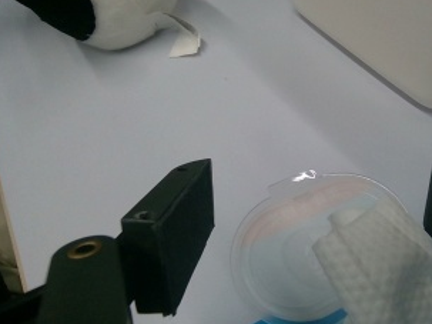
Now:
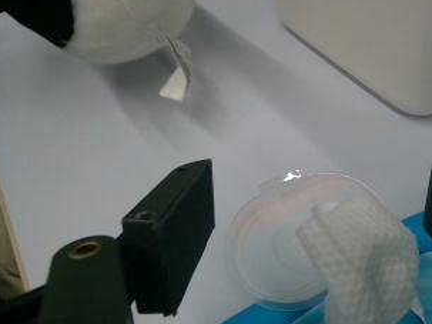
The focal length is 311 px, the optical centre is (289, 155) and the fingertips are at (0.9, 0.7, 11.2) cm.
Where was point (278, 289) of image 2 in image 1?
[289, 305]
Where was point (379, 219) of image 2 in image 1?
[409, 234]
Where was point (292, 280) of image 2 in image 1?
[305, 295]
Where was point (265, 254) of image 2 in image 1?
[275, 264]
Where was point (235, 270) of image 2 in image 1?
[242, 281]
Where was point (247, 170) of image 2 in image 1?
[255, 168]
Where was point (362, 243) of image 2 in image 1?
[390, 264]
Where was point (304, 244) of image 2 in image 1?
[321, 262]
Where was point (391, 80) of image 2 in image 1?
[412, 72]
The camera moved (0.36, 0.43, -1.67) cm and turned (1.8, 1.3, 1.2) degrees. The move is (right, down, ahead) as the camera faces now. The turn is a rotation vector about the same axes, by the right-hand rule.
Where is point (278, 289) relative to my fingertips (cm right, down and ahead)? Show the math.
In image 1: (289, 305)
Lens distortion: small
Corrected for the turn = (289, 305) rotated by (-1.8, -1.3, -1.2) degrees = (285, 317)
Parallax in y = 317 - 289 = 28 px
Pixels from centre = 317 - 155 = 162 px
Depth = (focal length * move down - pixels from centre * move ahead) / parallax = (311 * 0.43 - 162 * (-1.67)) / 28 = (133.73 - (-270.54)) / 28 = 404.27 / 28 = 14.4 cm
Right of the camera = (x - centre x) * depth / focal length = (278 - 289) * 14.4 / 311 = -0.5 cm
Down from the camera = (y - centre y) * depth / focal length = (289 - 155) * 14.4 / 311 = 6.2 cm
Offset = (right, down, depth) - fingertips = (-0.5, 6.2, 14.4) - (0.9, 0.7, 11.2) = (-1.4, 5.5, 3.2) cm
Would the fingertips close on that exact spot? no
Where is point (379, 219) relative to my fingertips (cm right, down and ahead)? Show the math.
In image 1: (409, 234)
Lens distortion: small
Corrected for the turn = (409, 234) rotated by (-1.8, -1.3, -1.2) degrees = (404, 241)
Parallax in x = 404 - 379 = 25 px
Pixels from centre = 404 - 289 = 115 px
Depth = (focal length * move right - pixels from centre * move ahead) / parallax = (311 * 0.36 - 115 * (-1.67)) / 25 = (111.96 - (-192.05)) / 25 = 304.01 / 25 = 12.2 cm
Right of the camera = (x - centre x) * depth / focal length = (379 - 289) * 12.2 / 311 = 3.5 cm
Down from the camera = (y - centre y) * depth / focal length = (219 - 155) * 12.2 / 311 = 2.5 cm
Offset = (right, down, depth) - fingertips = (3.5, 2.5, 12.2) - (0.9, 0.7, 11.2) = (2.6, 1.8, 1.0) cm
Would the fingertips close on that exact spot? no
